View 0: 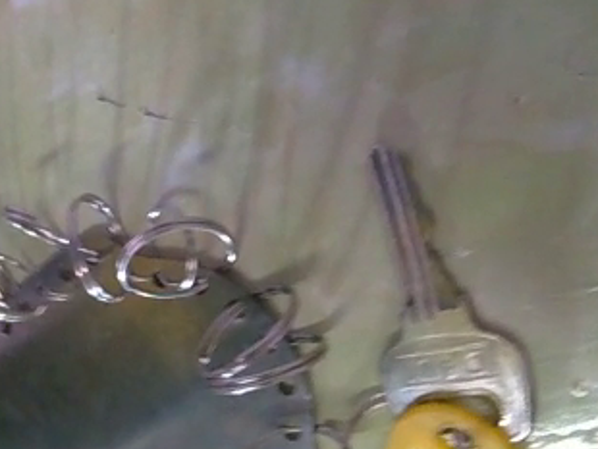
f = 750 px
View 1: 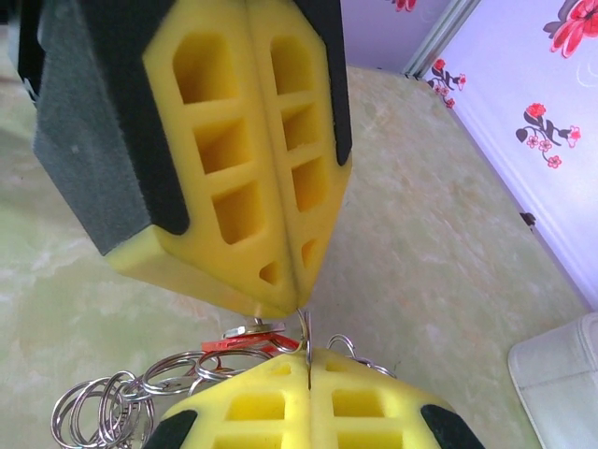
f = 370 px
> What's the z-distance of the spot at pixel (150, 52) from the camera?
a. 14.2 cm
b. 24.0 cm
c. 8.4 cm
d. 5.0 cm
d.
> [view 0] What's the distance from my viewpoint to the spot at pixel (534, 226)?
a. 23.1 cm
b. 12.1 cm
b.
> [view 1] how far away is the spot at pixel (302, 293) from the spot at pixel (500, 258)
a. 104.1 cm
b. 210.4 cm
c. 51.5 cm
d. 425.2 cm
c.
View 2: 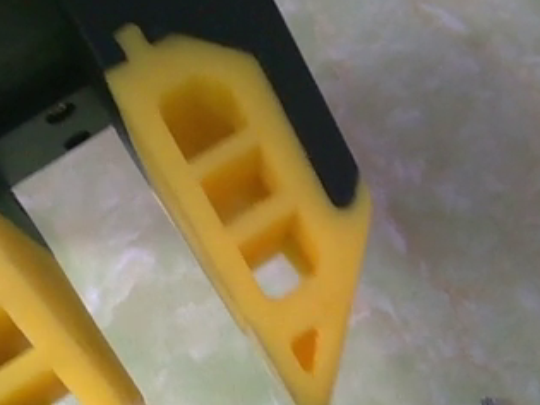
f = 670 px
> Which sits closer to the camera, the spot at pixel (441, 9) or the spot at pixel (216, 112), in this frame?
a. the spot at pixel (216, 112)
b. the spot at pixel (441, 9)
a.
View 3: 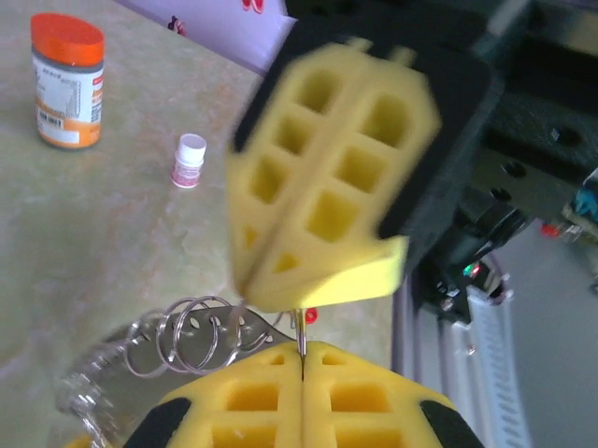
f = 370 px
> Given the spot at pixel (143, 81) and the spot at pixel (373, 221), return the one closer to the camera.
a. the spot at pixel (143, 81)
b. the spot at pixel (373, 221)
b.
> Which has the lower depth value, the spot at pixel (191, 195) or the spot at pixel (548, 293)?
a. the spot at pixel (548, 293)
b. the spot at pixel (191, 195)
b.
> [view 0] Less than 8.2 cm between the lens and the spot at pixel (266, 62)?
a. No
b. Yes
a.
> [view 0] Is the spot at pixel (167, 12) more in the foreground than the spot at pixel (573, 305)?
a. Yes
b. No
b.
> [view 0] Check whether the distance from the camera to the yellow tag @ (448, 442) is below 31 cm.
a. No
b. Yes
b.
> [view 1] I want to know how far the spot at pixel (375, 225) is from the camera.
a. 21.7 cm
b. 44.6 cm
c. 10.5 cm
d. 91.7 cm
b.
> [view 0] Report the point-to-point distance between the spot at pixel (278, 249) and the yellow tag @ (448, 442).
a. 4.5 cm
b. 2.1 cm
a.
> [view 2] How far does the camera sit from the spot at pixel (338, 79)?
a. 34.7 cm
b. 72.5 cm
a.
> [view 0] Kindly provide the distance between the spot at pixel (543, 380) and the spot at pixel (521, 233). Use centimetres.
2.4 cm.
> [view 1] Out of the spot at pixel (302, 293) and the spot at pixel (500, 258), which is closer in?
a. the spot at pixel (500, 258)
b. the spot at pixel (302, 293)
b.
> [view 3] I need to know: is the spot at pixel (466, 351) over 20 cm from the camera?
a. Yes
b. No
a.
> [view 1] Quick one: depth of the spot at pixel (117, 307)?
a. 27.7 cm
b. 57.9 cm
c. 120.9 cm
a.
